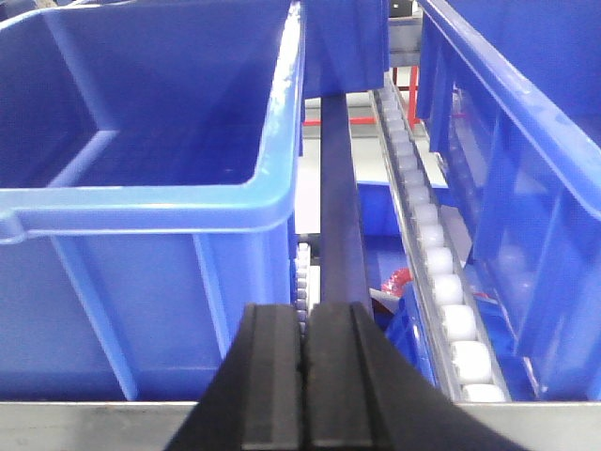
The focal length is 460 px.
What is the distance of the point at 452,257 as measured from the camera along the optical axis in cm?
43.2

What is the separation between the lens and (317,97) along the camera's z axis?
699 millimetres

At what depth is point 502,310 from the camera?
362mm

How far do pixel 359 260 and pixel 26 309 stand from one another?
25.1cm

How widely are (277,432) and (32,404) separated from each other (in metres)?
0.296

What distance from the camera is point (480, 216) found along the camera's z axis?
387 millimetres

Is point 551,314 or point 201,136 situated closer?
point 551,314

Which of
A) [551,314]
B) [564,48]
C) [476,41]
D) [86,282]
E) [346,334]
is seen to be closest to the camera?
[346,334]

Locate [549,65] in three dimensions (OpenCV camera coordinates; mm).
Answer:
(317, -185, 594)

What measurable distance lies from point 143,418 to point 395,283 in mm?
893

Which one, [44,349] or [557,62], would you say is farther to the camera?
[557,62]

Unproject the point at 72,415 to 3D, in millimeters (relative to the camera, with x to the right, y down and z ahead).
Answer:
(-144, 129, 294)

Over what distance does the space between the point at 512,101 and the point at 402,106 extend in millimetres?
419

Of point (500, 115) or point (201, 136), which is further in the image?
point (201, 136)

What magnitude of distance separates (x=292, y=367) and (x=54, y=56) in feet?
2.166

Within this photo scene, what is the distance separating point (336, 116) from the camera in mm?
653

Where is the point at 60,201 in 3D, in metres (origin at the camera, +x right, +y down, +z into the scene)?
(-0.112, -0.004, 0.217)

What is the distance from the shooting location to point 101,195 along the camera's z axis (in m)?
0.216

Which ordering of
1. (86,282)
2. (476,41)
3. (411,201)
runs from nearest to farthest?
(86,282) < (476,41) < (411,201)

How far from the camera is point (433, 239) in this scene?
18.02 inches

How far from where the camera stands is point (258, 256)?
0.236 metres

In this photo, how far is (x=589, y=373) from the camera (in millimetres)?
282

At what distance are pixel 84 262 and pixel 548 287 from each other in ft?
0.874
